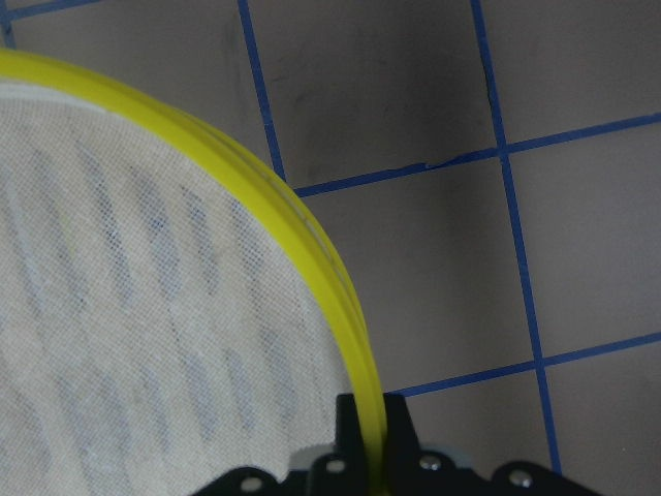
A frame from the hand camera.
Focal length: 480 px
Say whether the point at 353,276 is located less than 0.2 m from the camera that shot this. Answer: Nope.
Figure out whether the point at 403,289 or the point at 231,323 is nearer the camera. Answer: The point at 231,323.
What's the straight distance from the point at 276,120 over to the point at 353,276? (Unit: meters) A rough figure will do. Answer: 0.18 m.
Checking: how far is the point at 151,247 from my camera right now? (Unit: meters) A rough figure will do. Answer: 0.15 m.
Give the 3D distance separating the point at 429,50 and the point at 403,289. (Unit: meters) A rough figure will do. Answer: 0.25 m.
